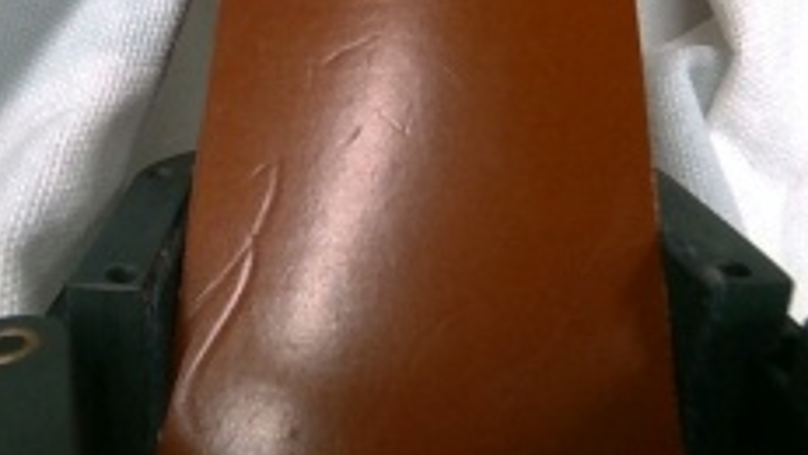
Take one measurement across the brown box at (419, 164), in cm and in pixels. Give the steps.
Physical size ≈ 4.7 cm
Endpoints: (197, 164), (648, 164)
Size in pixels = 648 - 197 = 451 px
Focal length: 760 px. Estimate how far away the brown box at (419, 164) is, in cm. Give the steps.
Distance from the camera = focal length · physical size / size in pixels = 760 · 4.7 / 451 = 7.9 cm
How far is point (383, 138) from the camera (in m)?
0.08
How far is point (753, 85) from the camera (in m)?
0.14
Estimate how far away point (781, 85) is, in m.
0.14
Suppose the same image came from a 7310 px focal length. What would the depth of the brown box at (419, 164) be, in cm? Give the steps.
Distance from the camera = focal length · physical size / size in pixels = 7310 · 4.7 / 451 = 76.2 cm
